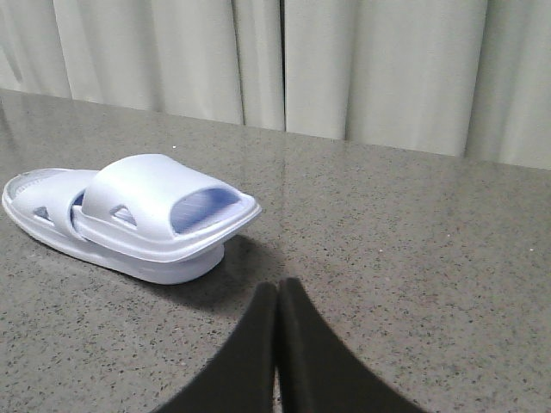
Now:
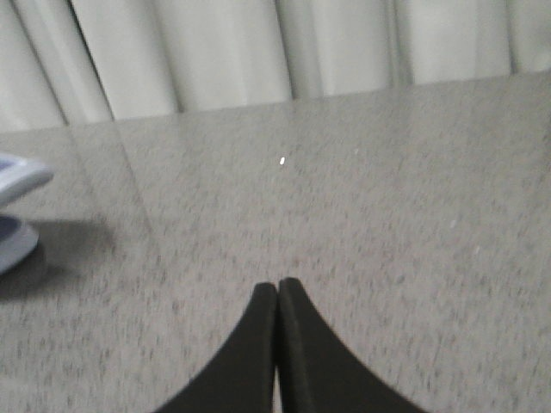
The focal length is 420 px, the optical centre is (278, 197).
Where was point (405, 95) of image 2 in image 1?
out of view
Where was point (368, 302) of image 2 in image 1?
out of view
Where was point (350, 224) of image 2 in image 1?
[519, 344]
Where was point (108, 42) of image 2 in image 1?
[305, 65]
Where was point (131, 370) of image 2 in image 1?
out of view
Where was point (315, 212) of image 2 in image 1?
[481, 313]
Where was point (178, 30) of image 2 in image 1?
[371, 66]
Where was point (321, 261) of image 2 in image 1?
[484, 378]
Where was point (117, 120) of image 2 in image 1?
[288, 132]
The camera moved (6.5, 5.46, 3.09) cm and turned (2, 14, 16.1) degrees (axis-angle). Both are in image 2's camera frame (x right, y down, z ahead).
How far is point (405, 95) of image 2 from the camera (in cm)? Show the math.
Match in image 1: out of view, so can't triangulate
Depth by eye ≈ 53.4 cm
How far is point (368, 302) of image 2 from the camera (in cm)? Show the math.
Match in image 1: out of view, so can't triangulate
Depth by eye ≈ 23.1 cm
